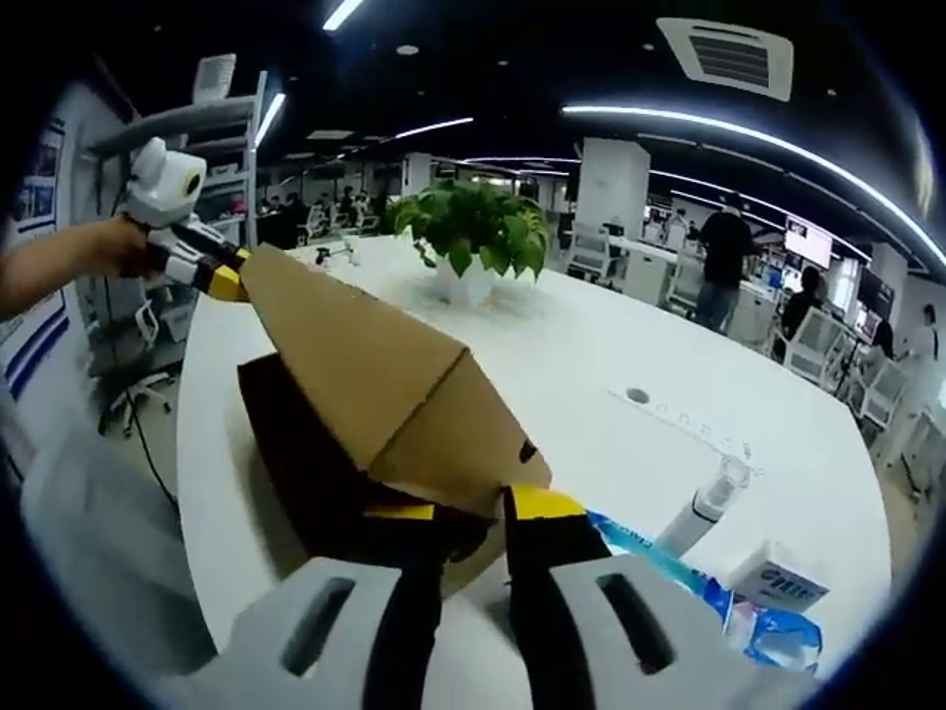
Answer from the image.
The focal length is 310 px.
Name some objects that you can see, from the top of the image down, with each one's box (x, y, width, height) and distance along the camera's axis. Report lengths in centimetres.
green potted plant: [395, 180, 153, 125]; 60.6 cm
white office chair: [299, 206, 29, 40]; 513.5 cm
white office chair: [642, 222, 22, 22]; 455.3 cm
white office chair: [566, 223, 46, 58]; 309.9 cm
white office chair: [667, 254, 37, 57]; 243.9 cm

